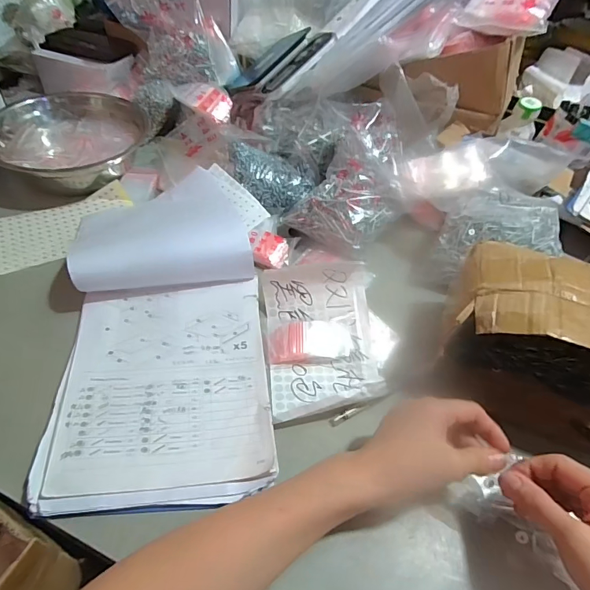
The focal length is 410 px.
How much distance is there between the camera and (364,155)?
0.617 metres

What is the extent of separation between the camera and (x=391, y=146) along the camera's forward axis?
25.07 inches

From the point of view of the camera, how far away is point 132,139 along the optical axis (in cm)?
68.8

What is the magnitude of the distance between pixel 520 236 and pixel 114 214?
54.3cm

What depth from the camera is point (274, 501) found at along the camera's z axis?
0.305 m

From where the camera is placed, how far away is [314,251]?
0.588m

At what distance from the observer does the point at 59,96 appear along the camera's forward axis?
64.2cm

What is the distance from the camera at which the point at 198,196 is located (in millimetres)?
598

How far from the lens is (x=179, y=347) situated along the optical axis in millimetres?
453

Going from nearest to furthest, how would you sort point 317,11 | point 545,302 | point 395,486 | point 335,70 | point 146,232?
point 395,486, point 545,302, point 146,232, point 335,70, point 317,11

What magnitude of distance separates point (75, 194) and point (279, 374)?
43.1 cm

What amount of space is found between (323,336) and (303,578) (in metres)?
0.238

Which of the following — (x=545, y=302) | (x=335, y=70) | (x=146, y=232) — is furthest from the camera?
(x=335, y=70)

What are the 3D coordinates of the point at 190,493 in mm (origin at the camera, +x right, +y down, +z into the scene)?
(-95, 180, 354)

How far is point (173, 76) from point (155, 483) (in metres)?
0.651

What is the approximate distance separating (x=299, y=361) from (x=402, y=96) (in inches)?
18.26

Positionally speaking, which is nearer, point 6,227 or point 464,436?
point 464,436

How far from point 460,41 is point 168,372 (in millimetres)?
635

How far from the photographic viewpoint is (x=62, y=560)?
320mm

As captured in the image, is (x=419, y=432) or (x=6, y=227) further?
(x=6, y=227)

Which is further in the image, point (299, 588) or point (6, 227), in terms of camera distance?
point (6, 227)

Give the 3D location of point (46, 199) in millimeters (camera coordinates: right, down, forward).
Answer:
(-382, -146, 610)

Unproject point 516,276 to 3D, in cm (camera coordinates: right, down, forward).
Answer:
(22.0, -1.7, 42.2)
